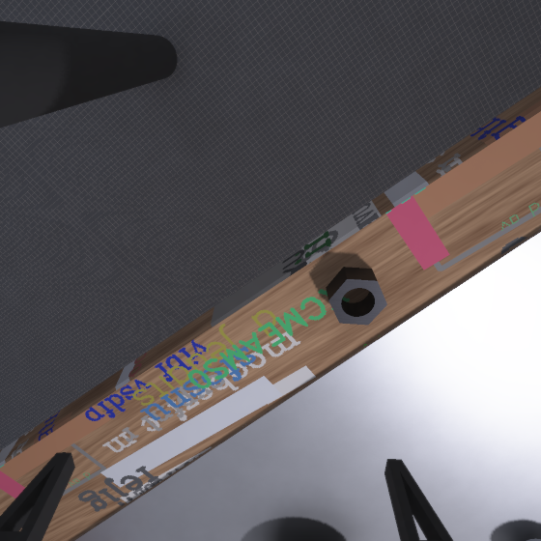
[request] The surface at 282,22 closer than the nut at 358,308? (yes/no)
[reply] No
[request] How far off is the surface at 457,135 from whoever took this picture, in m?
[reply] That's 1.074 meters.
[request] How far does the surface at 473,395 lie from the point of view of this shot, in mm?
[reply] Looks like 329 millimeters.
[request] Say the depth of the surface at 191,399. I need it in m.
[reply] Its depth is about 0.336 meters.
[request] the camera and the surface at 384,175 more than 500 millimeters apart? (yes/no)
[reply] Yes
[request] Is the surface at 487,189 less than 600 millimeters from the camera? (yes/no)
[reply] Yes
